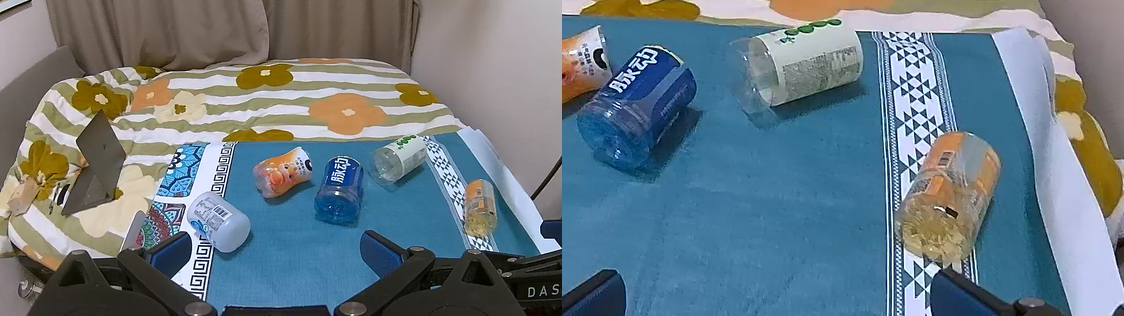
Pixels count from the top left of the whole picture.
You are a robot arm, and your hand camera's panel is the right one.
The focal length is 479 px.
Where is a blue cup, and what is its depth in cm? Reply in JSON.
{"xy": [639, 106], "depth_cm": 34.2}
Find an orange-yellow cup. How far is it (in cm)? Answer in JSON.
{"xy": [951, 194], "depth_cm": 29.9}
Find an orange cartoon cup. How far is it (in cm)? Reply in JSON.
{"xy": [566, 67], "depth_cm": 38.0}
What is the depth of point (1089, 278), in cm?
26.4
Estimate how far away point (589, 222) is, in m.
0.345
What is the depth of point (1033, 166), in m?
0.384
